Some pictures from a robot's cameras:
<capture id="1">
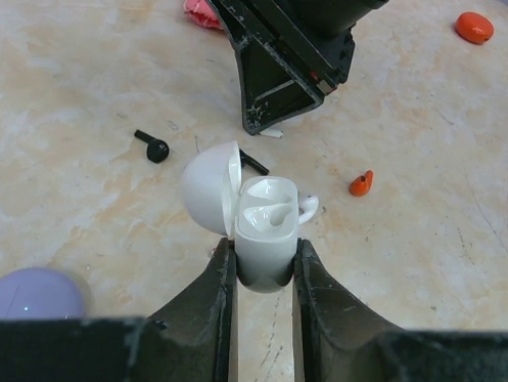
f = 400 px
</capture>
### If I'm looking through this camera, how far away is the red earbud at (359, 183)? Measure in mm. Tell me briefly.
Around 304 mm.

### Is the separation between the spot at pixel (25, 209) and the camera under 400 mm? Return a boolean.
true

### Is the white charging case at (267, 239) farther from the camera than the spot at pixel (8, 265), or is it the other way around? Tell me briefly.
Probably the spot at pixel (8, 265).

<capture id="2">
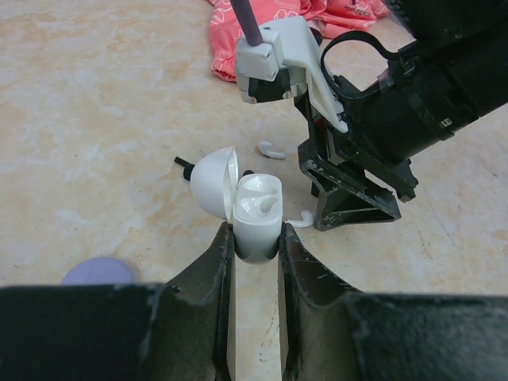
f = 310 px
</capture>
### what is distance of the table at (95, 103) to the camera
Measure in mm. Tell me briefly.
Its depth is about 336 mm.

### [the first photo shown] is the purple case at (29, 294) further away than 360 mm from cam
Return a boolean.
false

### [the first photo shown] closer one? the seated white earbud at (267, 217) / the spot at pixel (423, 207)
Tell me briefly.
The seated white earbud at (267, 217) is closer.

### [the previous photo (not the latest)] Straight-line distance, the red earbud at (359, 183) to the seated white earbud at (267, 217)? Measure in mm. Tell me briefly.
Approximately 196 mm.

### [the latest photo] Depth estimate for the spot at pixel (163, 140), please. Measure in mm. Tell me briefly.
Its depth is about 325 mm.

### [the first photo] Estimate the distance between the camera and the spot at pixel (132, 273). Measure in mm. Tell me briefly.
Looks like 237 mm.

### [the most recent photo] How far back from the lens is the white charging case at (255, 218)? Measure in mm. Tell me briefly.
120 mm, roughly.

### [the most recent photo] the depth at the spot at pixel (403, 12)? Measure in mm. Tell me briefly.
About 142 mm from the camera.

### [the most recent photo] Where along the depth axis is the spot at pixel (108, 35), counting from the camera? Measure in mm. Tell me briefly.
419 mm or so.

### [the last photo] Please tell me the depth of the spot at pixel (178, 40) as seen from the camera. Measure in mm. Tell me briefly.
That's 447 mm.

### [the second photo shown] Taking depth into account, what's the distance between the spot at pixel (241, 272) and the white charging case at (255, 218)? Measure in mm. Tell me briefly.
Around 147 mm.

